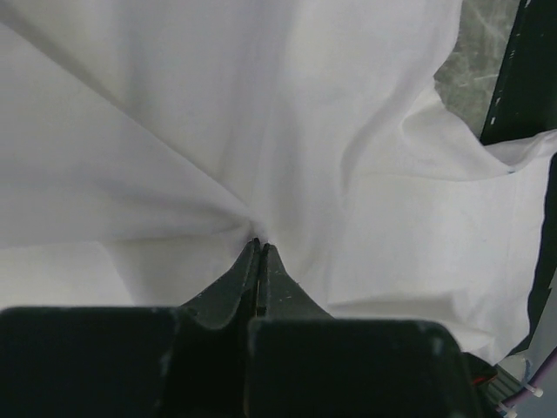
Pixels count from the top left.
[request] In this picture, how far from the camera is the spot at 370,236? (in cm) Digits only.
[reply] 20.2
[request] So is the spot at 395,315 further from the camera than 40 cm, would you say?
[reply] No.
[request] Could you estimate how far the spot at 369,313 is from the camera? (in cm) Digits only.
[reply] 22.1
